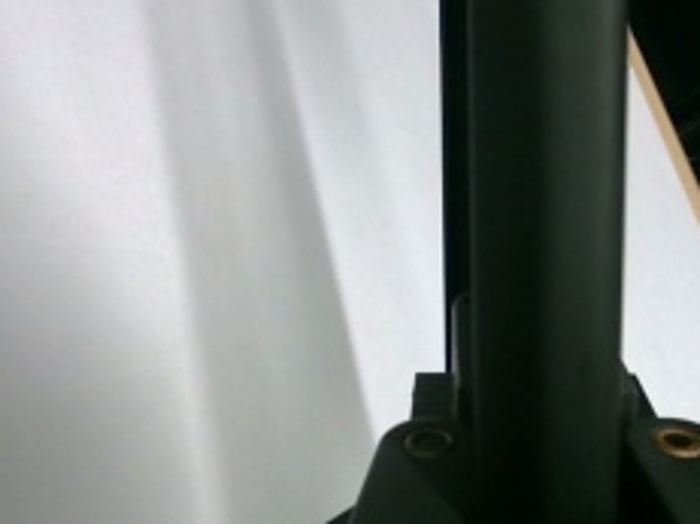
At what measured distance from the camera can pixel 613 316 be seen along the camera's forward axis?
2.12 inches

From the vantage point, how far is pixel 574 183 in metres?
0.051

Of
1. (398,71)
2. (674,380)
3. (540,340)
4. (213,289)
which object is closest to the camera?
(540,340)

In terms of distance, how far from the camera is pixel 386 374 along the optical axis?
20.0cm

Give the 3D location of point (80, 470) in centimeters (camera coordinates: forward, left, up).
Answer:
(14.2, 5.4, -4.3)

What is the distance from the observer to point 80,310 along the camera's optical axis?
0.516 ft

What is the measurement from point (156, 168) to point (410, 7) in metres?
0.173

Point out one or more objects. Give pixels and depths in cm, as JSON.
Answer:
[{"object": "dark bar", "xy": [534, 165], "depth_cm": 5.2}]

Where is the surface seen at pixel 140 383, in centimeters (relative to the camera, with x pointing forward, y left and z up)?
(15.7, 4.6, -2.8)

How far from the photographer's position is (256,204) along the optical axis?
7.90 inches

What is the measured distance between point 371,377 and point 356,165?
7.9cm

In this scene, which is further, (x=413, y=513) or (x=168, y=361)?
(x=168, y=361)

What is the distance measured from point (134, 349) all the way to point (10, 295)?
0.027 meters

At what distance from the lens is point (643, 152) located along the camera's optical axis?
0.417 m

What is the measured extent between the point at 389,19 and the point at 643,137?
8.97 inches

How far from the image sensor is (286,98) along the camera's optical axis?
0.754 feet

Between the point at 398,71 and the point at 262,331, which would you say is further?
the point at 398,71

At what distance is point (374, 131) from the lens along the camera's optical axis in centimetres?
25.0
